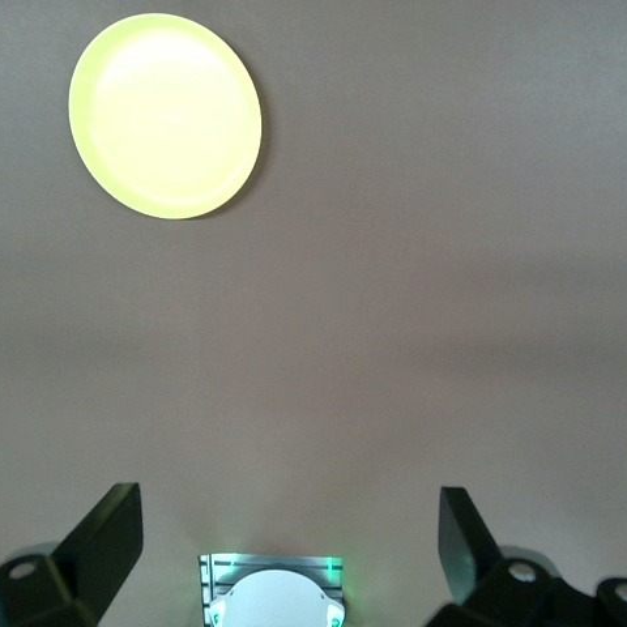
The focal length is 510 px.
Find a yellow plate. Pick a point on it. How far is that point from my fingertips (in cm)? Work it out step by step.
Where the fingertips would meet: pixel (296, 499), depth ≈ 16.4 cm
Yellow plate: pixel (165, 118), depth ≈ 49.7 cm
Ahead = object depth - fingertip depth = 49.7 - 16.4 = 33.3 cm
Right of the fingertips ≈ -15.2 cm
Down from the fingertips ≈ -25.5 cm
Straight-line distance = sqrt(ahead^2 + right^2 + down^2) = sqrt(33.3^2 + (-15.2)^2 + (-25.5)^2) = 44.6 cm
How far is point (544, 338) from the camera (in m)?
0.583
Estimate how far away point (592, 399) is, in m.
0.610
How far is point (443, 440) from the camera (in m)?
0.630
